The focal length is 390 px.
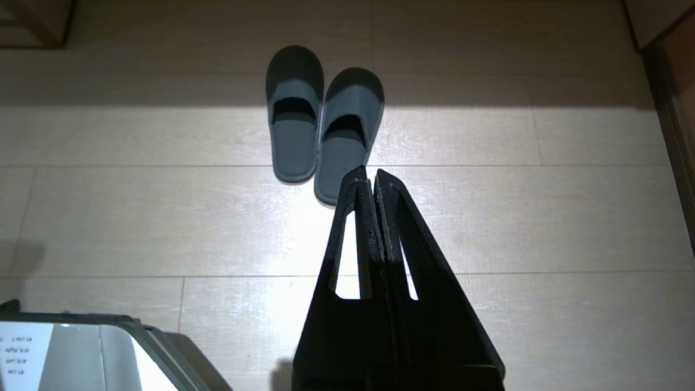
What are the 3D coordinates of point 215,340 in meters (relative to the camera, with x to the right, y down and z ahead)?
(-0.208, 0.228, 0.601)

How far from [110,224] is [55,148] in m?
0.19

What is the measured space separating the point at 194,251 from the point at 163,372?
0.974 ft

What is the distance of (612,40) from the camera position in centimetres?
80.3

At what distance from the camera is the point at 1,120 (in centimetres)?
69.3

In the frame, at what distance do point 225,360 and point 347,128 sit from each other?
1.425 ft

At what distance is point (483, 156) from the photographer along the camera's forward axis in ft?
2.34

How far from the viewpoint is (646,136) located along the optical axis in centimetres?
73.8

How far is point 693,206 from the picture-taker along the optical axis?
682 millimetres

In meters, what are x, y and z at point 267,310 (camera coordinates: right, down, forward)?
(-0.129, 0.185, 0.618)

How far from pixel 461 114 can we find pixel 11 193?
0.82m

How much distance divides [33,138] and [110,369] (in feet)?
1.79

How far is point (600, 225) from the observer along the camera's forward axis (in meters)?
0.68

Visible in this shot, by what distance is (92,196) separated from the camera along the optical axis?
2.166 ft

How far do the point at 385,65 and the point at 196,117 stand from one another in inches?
14.86

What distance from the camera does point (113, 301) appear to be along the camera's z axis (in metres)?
0.61

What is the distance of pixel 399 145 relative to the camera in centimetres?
71.4

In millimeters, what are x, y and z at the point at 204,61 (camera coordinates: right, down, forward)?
(-281, -263, 748)
